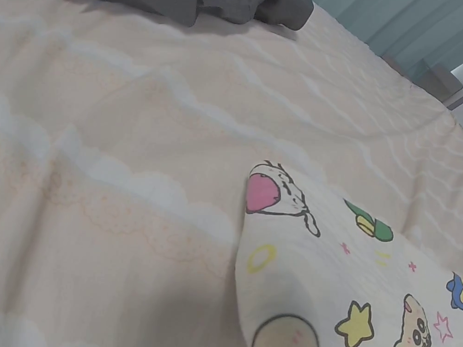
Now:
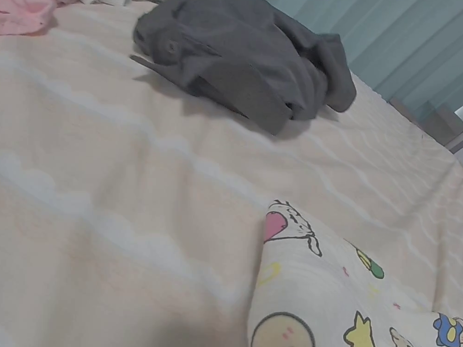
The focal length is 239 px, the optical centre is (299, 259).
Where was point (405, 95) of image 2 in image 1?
[398, 52]
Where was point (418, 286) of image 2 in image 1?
[377, 208]
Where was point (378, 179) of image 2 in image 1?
[336, 95]
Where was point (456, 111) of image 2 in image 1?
[452, 71]
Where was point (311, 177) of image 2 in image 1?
[226, 65]
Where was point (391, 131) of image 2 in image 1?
[372, 73]
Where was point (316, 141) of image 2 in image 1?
[251, 43]
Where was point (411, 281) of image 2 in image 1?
[365, 198]
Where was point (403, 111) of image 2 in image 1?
[394, 68]
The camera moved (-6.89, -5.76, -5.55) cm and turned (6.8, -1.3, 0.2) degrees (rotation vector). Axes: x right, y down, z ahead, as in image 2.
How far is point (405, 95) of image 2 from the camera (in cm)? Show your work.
Same point in image 1: (398, 52)
Lens distortion: too large to triangulate
Estimated depth ≈ 128.4 cm
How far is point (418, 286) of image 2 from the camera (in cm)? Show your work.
Same point in image 1: (377, 208)
Lens distortion: too large to triangulate
Estimated depth ≈ 28.0 cm
